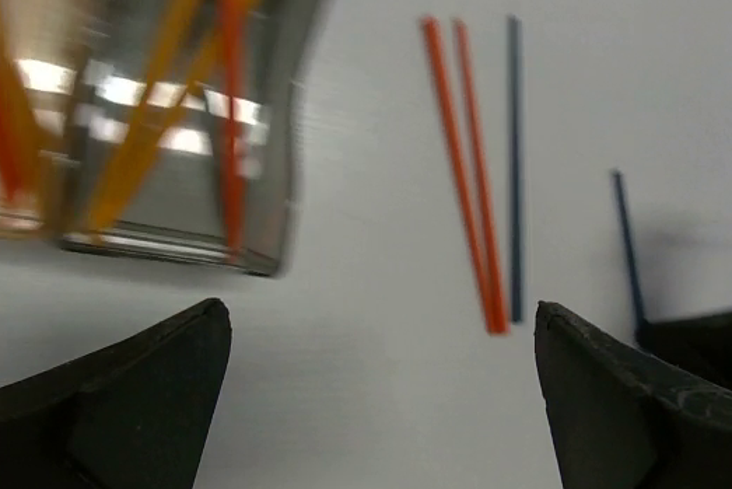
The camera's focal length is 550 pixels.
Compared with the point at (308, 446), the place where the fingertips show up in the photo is higher.
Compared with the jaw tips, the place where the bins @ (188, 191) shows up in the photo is higher.
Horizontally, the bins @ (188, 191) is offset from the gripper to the left.
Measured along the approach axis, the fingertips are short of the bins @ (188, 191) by 9.4 centimetres.
